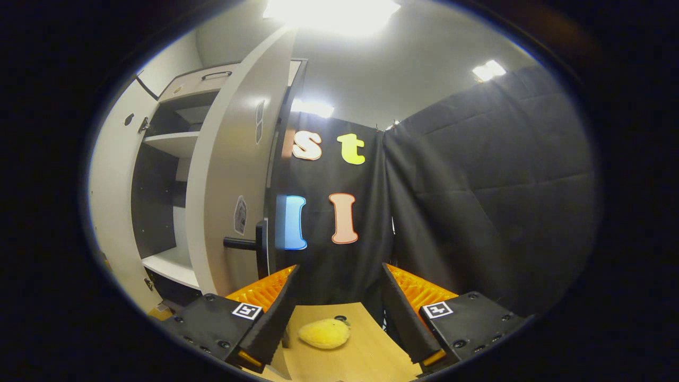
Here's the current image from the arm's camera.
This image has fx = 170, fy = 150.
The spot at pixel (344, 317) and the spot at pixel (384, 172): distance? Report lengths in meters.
Best guess: 1.011 m.

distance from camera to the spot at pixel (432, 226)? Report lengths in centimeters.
Looks like 69.0 cm.

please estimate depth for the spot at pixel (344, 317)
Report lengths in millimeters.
Close to 621 mm.

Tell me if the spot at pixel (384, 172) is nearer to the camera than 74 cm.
No.

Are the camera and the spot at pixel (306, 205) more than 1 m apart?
No.

